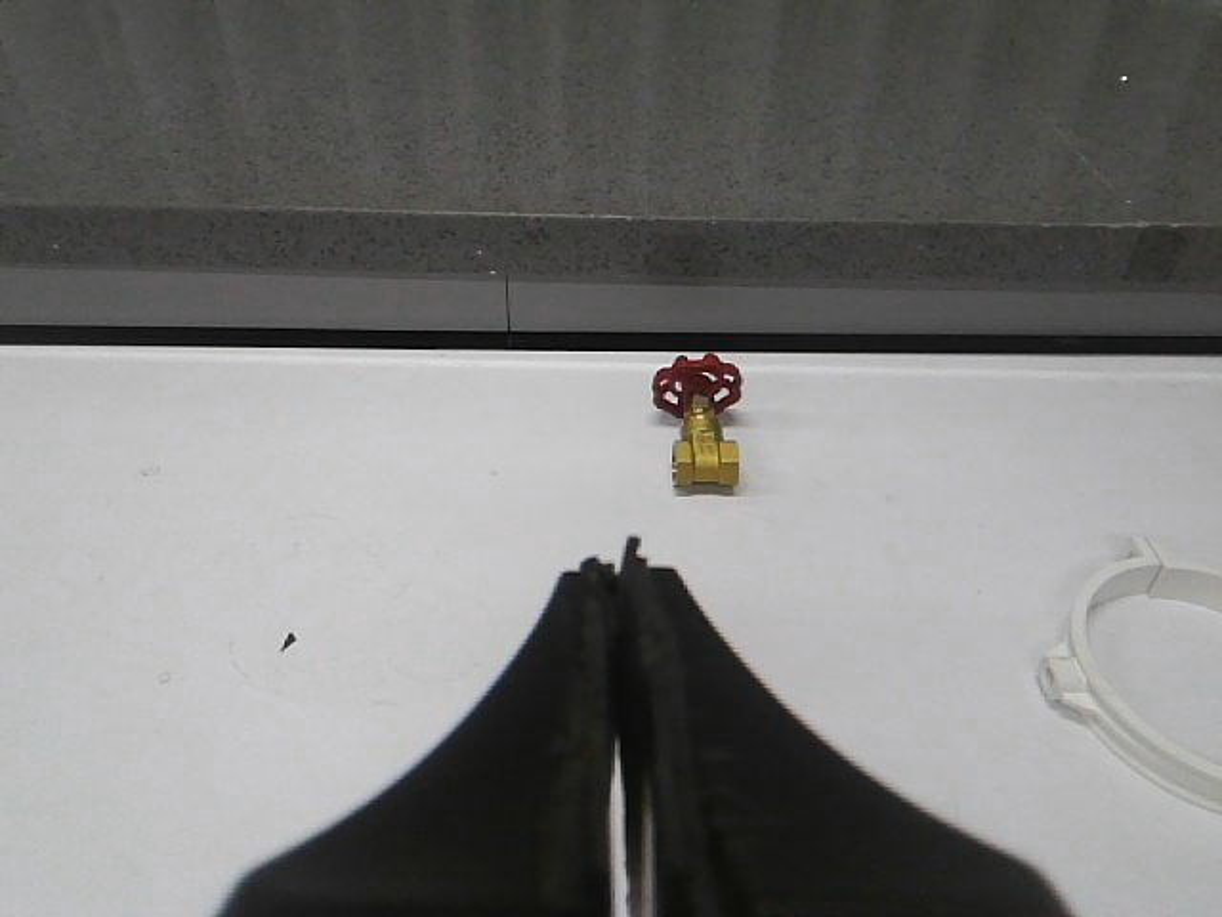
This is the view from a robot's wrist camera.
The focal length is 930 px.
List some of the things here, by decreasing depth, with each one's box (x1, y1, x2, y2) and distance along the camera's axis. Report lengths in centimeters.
- brass valve with red handle: [653, 353, 741, 487]; 52.8 cm
- white plastic ring: [1039, 537, 1222, 812]; 40.2 cm

